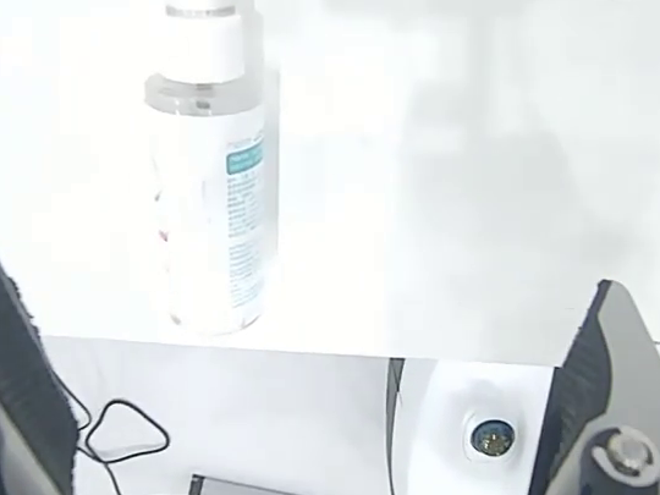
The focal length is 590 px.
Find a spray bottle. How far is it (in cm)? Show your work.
Location: (212, 132)
Edge pixels: (148, 127), (263, 117)
Apparent span = sqrt((263 - 148)^2 + (127 - 117)^2) = 115 px
Real span ≈ 3.7 cm
Distance = focal length * real span / apparent span = 590 * 3.7 / 115 = 19.0 cm
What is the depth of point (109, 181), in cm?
23.5
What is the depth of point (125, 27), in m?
0.202
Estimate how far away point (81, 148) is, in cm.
22.8
